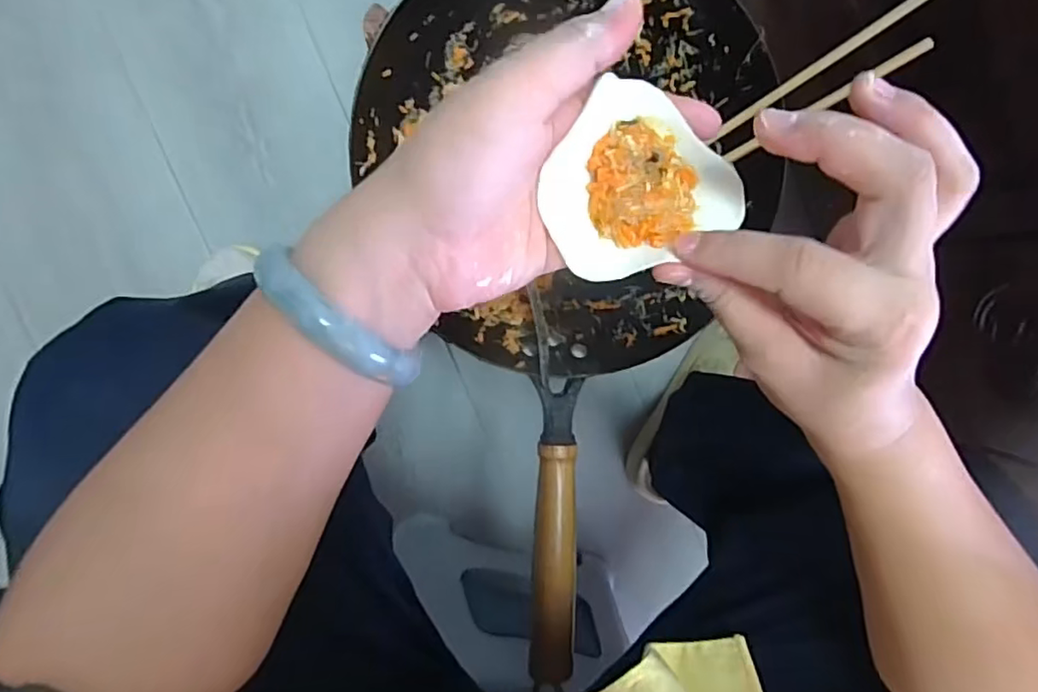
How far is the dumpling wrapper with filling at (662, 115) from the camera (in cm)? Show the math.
Opposite edges: (589, 94), (672, 262)
Real span ≈ 7.5 cm
Span in the image = √((672 − 589)² + (262 − 94)²) = 187 px
Focal length ≈ 610 px
Depth = focal length × real span / span in the image = 610 × 7.5 / 187 = 24.5 cm
